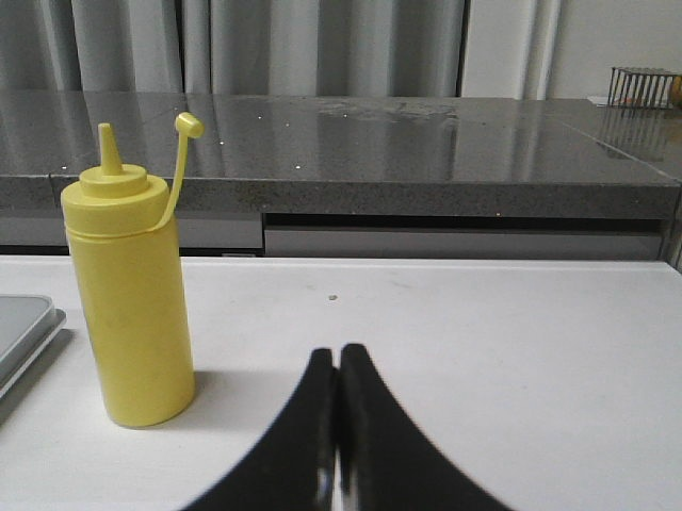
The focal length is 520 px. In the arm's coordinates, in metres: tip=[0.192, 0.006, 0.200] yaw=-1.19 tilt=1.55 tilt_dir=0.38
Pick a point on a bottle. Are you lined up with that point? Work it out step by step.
Bottle: pixel (129, 305)
Where the gripper would land if lowered vertically: below the image
Gap right in the image: about -0.135 m
Gap up in the image: about 0.189 m
Image right, in the arm's axes = (cos(yaw), sin(yaw)) = (cos(-1.19), sin(-1.19)) = (0.372, -0.928)
Image up, in the arm's axes = (-sin(yaw), cos(yaw)) = (0.928, 0.372)
Move = gap right * image right + gap up * image up = -0.135 * (0.372, -0.928) + 0.189 * (0.928, 0.372) = (0.125, 0.196) m
Target = tip + move = (0.192, 0.006) + (0.125, 0.196) = (0.317, 0.202) m
Length of the move = sqrt(0.125^2 + 0.196^2) = 0.232 m
Lined up (within 0.02 m)? 0.232 >= 0.02, so no
